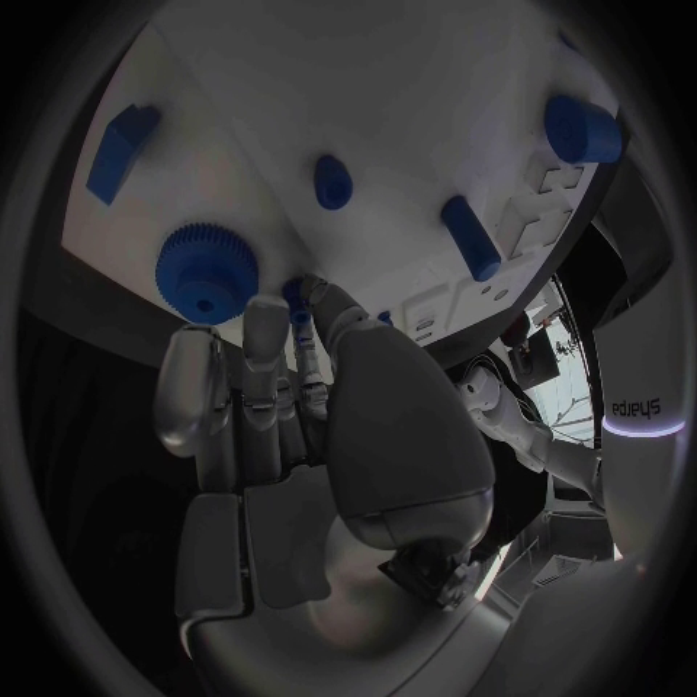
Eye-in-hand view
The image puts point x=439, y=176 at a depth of 7 cm.
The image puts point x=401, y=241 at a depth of 10 cm.
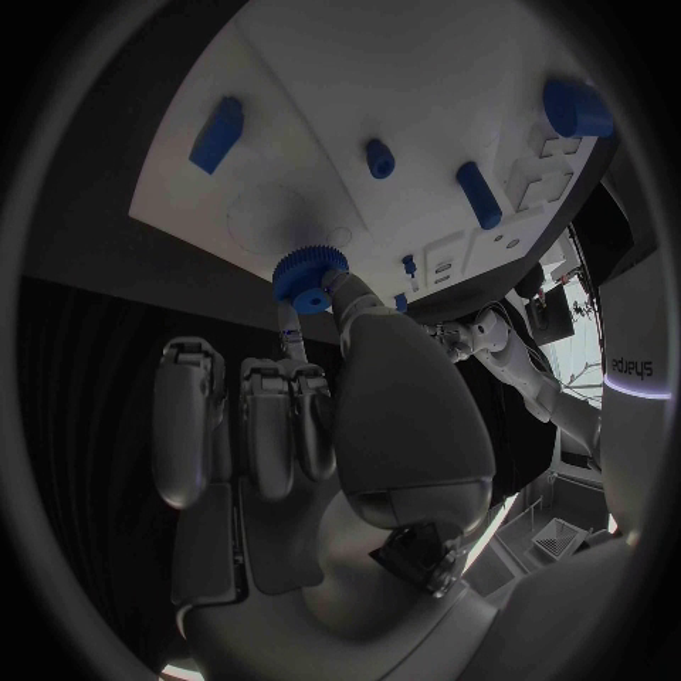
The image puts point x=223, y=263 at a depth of 15 cm.
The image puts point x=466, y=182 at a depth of 9 cm.
